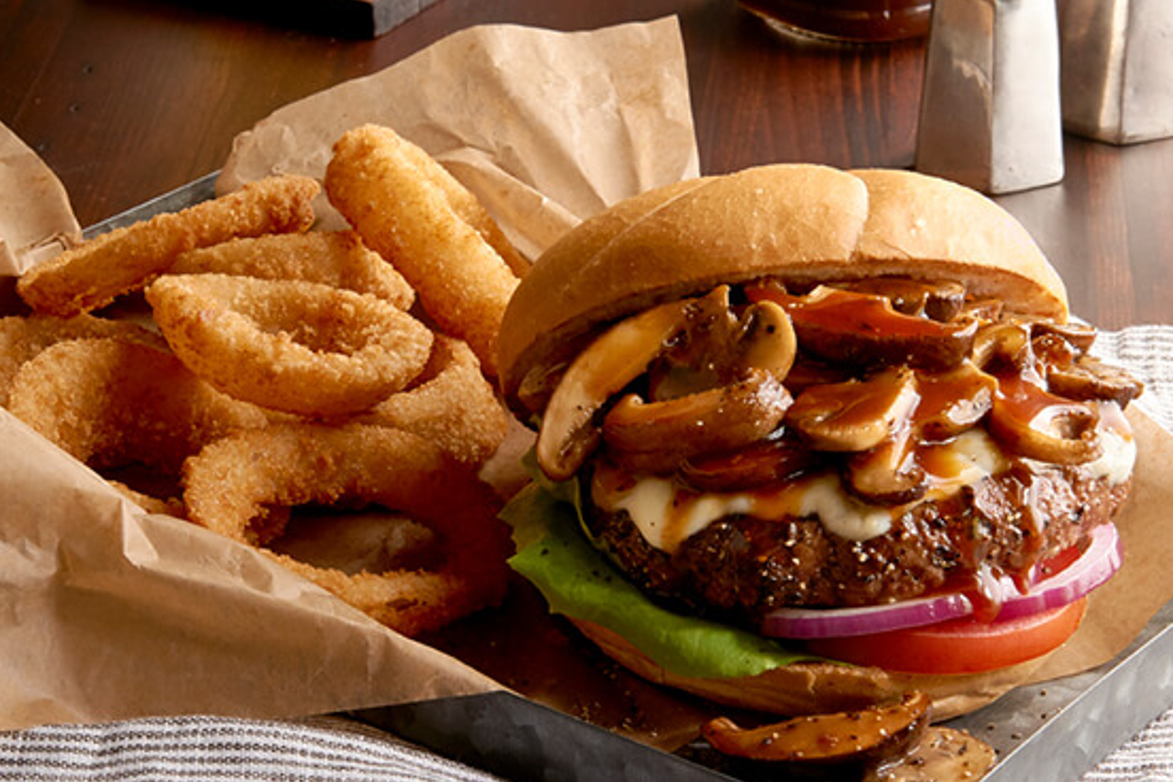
> Tell me the distance from the viewpoint to the top bun seen at x=763, y=247. Tell me briefly.
Maybe 0.705 m.
> Is the spot at x=1076, y=202 farther from the camera than the burger?
Yes.
> How far away from the viewer does the spot at x=598, y=683 sit? Tell me briefly.
Close to 0.714 m.
> Of the spot at x=1125, y=226 and the melted cheese, which sits deeper in the scene? Answer in a sentence.
It's the spot at x=1125, y=226.
> How far back from the lens is the beef patty? Answer in a sentence.
The beef patty sits about 0.678 m away.
> Distance, the beef patty seen at x=865, y=564 to the top bun seen at x=763, y=247? Tell me briefly.
About 0.070 m.
